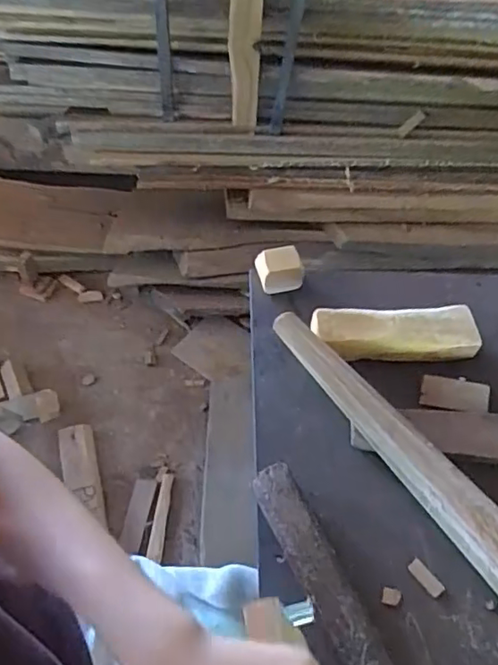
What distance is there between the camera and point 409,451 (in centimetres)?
51.2

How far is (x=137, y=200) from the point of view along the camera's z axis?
67.33 inches

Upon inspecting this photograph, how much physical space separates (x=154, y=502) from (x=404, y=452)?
0.88m

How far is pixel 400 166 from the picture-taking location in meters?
1.48

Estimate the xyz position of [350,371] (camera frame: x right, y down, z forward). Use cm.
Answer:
(10.0, 3.9, 56.4)

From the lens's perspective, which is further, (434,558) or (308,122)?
(308,122)

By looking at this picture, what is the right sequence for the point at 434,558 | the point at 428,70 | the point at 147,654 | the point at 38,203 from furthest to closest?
1. the point at 38,203
2. the point at 428,70
3. the point at 434,558
4. the point at 147,654

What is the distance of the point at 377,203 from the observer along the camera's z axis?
4.836ft

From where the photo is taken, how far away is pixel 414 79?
4.810 ft

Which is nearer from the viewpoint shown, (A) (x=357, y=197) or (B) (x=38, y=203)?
(A) (x=357, y=197)

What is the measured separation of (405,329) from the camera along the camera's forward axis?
61.0cm

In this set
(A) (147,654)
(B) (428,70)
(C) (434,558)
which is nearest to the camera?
(A) (147,654)

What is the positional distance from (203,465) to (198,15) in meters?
1.14

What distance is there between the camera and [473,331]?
608 mm

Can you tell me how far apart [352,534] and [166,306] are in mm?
1102

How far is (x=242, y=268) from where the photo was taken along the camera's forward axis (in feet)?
4.97

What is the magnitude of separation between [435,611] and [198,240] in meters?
1.17

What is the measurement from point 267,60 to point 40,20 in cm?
57.7

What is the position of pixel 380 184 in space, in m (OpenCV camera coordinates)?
(0.338, -0.378, 1.480)

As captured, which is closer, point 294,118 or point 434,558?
point 434,558

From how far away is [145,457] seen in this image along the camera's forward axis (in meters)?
1.36

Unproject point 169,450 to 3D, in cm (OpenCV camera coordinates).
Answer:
(-18.9, 28.3, 136.6)

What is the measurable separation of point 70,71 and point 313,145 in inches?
26.22
